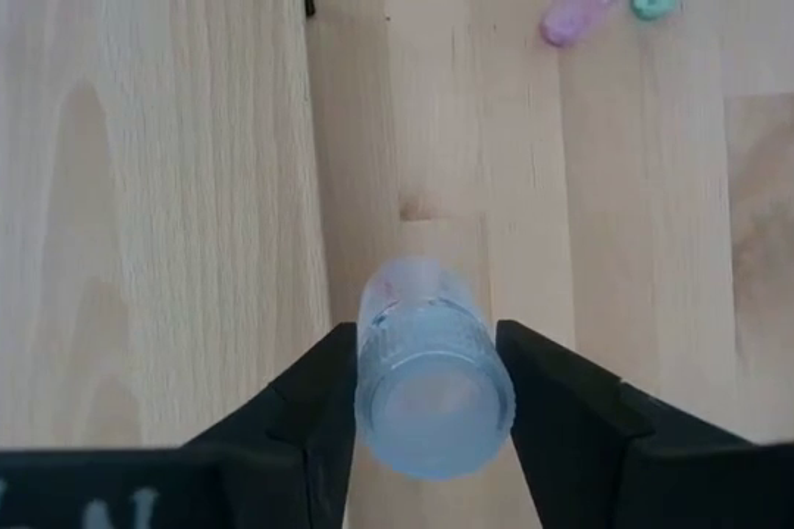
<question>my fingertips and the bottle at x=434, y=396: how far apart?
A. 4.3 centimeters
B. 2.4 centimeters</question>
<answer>B. 2.4 centimeters</answer>
